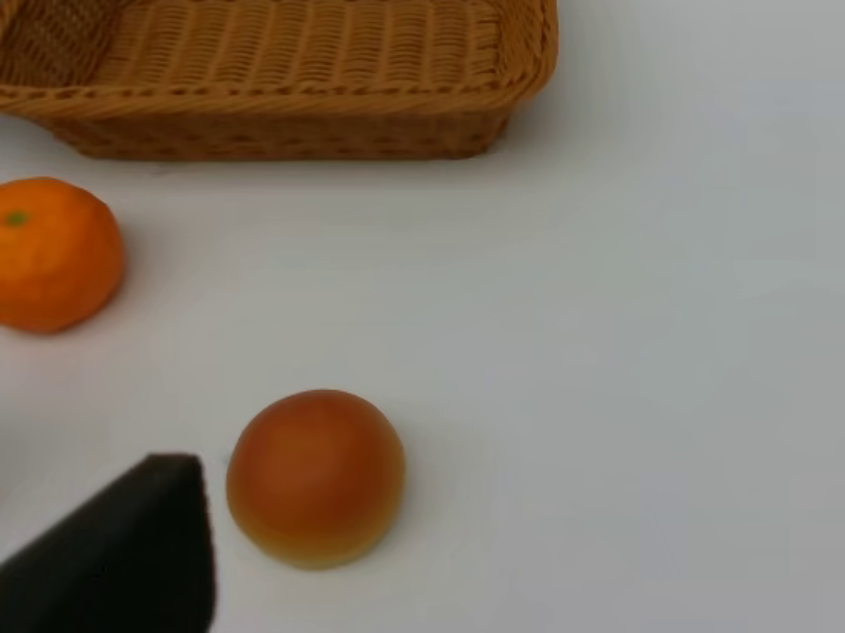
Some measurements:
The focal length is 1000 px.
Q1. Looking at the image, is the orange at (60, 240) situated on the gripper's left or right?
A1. left

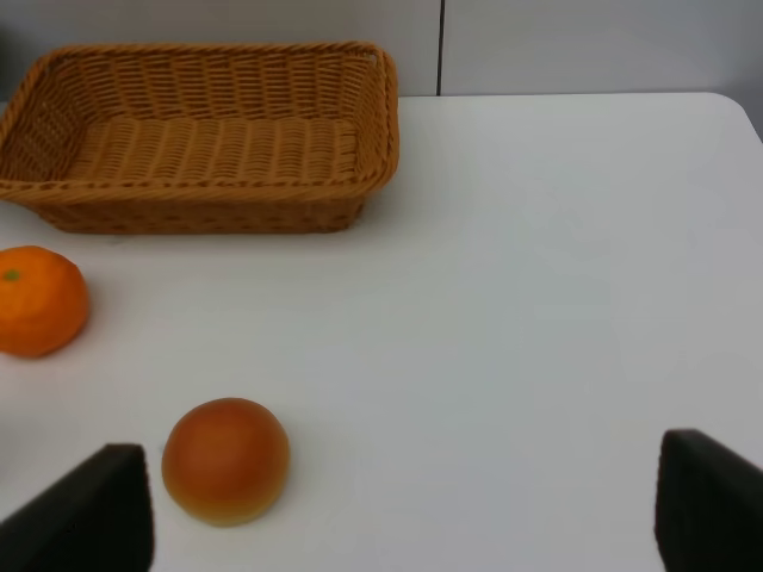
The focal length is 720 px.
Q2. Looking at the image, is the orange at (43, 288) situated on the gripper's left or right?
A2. left

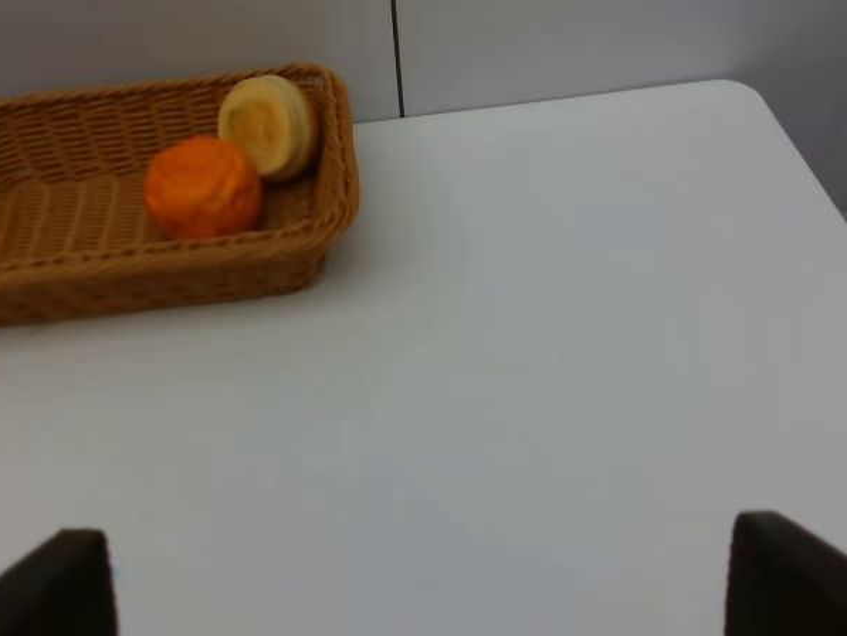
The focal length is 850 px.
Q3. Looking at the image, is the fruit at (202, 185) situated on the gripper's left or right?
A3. left

